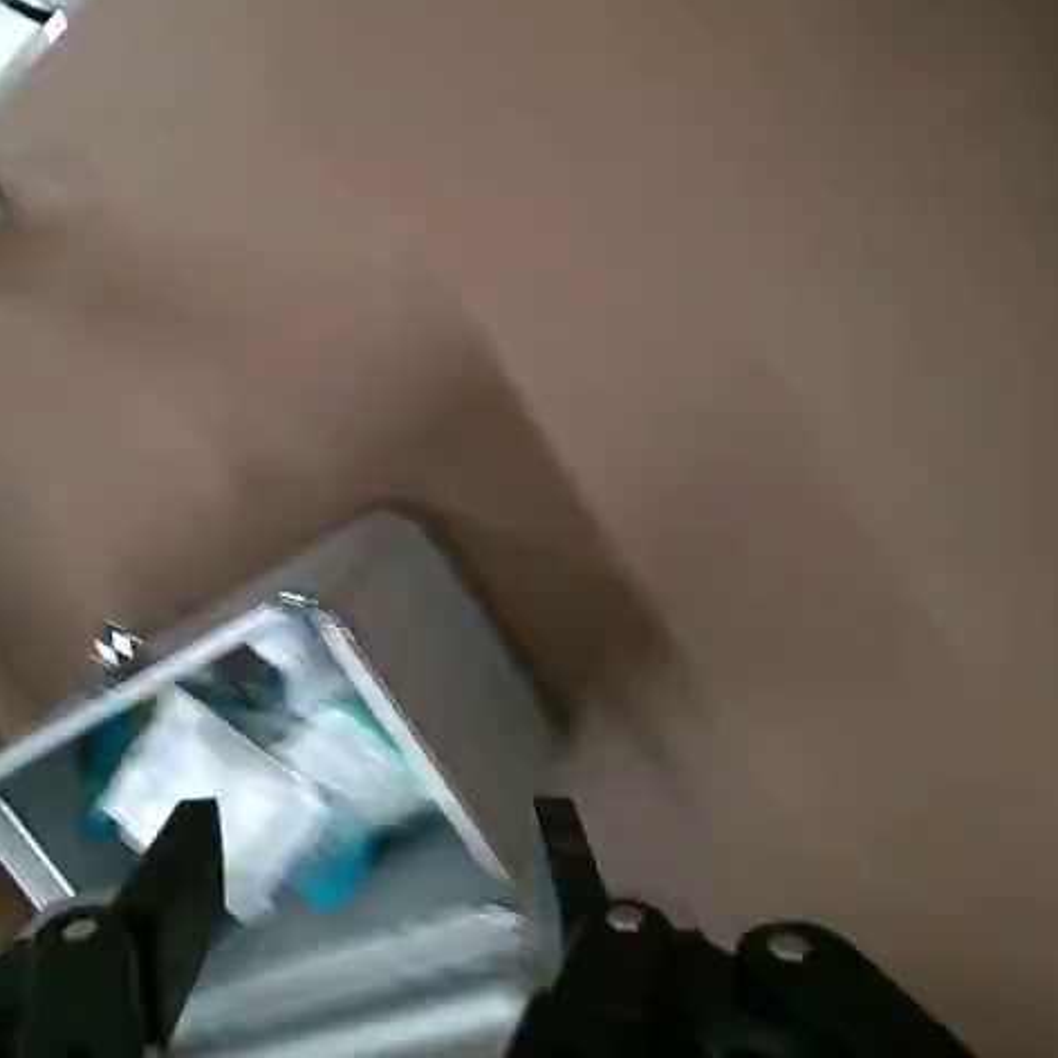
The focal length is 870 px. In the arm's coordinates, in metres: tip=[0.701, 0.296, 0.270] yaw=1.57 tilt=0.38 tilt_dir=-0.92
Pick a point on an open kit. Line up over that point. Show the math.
Open kit: at (267, 767)
Spot straight below the gripper: (590, 453)
Offset right in the image ≈ -0.139 m
Offset up in the image ≈ -0.151 m
Image right, in the arm's axes = (cos(yaw), sin(yaw)) = (cos(1.57), sin(1.57)) = (0.001, 1.000)
Image up, in the arm's axes = (-sin(yaw), cos(yaw)) = (-1.000, 0.001)
Move = offset right × image right + offset up × image up = -0.139 × (0.001, 1.000) + (-0.151) × (-1.000, 0.001) = (0.151, -0.139) m
New position = tip + move = (0.701, 0.296) + (0.151, -0.139) = (0.852, 0.157) m
Distance to move = √(0.151² + (-0.139)²) = 0.205 m
Lined up before moving (within 0.02 m)? 0.205 ≥ 0.02, so no
